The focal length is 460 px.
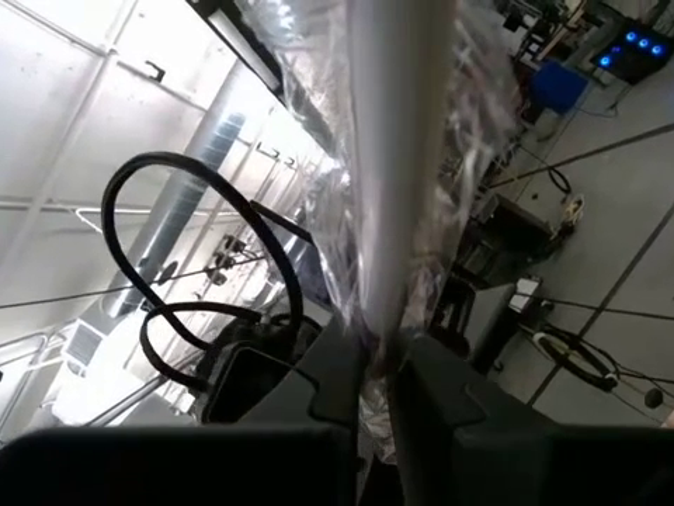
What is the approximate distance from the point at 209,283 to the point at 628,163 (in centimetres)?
405.5

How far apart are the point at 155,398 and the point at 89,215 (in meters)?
2.01

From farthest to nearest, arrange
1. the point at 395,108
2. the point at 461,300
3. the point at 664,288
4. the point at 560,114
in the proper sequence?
the point at 560,114
the point at 664,288
the point at 461,300
the point at 395,108

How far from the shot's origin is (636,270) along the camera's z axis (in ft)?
8.26

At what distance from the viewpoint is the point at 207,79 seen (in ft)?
11.78

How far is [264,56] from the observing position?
8.032ft

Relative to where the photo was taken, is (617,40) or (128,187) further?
(617,40)

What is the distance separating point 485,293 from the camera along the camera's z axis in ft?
3.73

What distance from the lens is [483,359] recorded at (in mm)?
977

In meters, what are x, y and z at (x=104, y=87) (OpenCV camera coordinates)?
(-1.428, -1.013, 2.764)

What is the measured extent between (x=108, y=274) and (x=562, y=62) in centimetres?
511.4

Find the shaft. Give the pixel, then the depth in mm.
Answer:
(392, 167), 67 mm

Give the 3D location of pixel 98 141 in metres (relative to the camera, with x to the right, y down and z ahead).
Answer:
(-1.570, -0.736, 2.970)

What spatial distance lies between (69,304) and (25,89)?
1.93 m

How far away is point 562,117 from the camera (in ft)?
17.84

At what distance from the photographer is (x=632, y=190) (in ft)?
10.03

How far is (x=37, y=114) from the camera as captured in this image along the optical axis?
8.059 feet

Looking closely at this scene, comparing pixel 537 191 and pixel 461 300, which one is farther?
pixel 537 191
